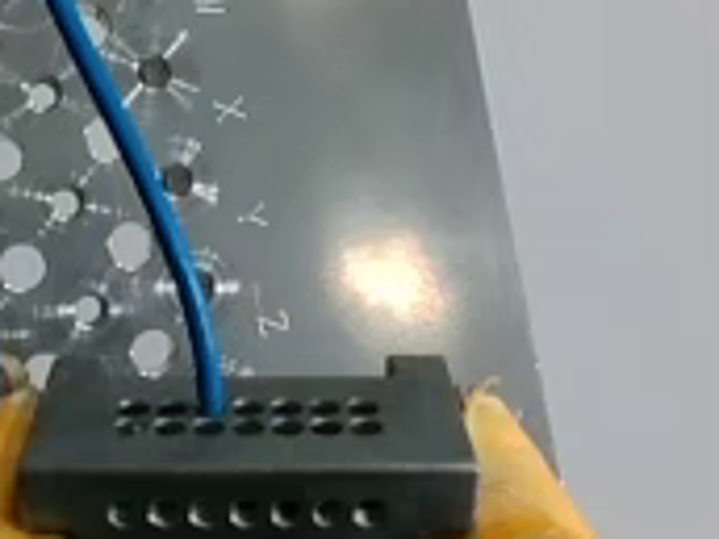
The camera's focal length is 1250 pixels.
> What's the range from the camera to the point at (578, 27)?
about 25.5 cm
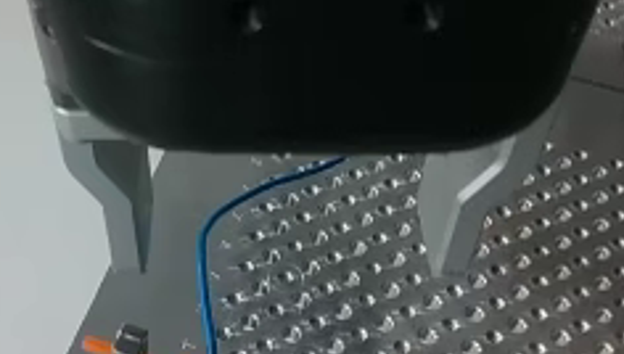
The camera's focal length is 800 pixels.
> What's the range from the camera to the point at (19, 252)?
about 37.6 cm
